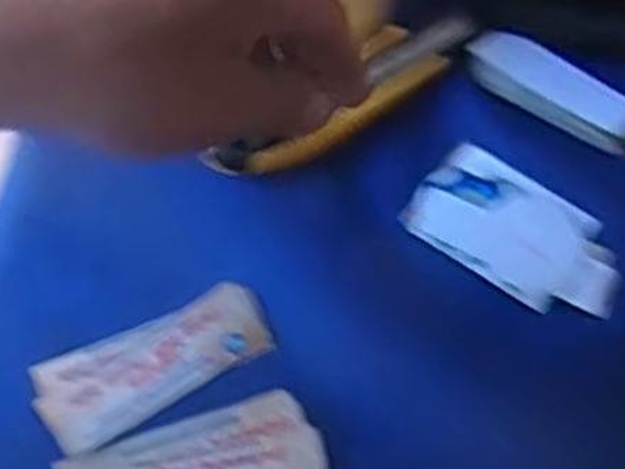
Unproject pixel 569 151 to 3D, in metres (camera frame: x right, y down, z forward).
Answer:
(0.120, -0.039, 0.473)

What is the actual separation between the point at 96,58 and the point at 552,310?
0.246 m

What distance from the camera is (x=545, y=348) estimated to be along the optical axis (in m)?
0.430

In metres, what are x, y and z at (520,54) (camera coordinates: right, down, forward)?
(0.100, -0.087, 0.487)

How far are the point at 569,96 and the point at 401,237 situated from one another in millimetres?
108

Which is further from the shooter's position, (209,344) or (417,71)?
(417,71)

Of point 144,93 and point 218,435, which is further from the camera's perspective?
point 218,435

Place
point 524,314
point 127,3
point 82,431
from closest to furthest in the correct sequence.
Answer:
point 127,3 → point 82,431 → point 524,314

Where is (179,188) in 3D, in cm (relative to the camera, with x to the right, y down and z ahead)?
(-6.3, -2.2, 45.2)

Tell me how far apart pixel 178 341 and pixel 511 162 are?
179mm

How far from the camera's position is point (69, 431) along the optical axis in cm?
39.0

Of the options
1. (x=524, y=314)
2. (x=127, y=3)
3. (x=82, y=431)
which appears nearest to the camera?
(x=127, y=3)

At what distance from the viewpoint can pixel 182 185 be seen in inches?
17.79

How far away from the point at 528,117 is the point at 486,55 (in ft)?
0.122

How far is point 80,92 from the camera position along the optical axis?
284 millimetres

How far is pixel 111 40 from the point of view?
0.922ft

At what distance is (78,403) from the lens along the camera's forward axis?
15.64 inches

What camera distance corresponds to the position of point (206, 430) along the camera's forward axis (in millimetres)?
399

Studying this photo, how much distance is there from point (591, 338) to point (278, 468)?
0.492ft

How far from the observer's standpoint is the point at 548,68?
484 millimetres

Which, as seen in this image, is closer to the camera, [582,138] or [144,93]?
[144,93]

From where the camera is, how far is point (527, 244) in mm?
449

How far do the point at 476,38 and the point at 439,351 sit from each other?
6.31 inches
